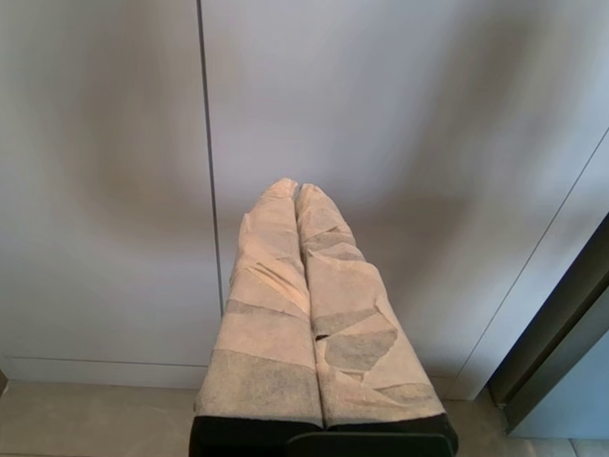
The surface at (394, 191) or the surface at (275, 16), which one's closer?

Should be the surface at (275, 16).

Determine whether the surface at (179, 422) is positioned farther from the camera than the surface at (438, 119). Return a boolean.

True

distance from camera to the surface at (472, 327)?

Around 868 millimetres.

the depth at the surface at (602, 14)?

Somewhere near 488 millimetres.

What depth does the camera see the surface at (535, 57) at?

Close to 516 millimetres.

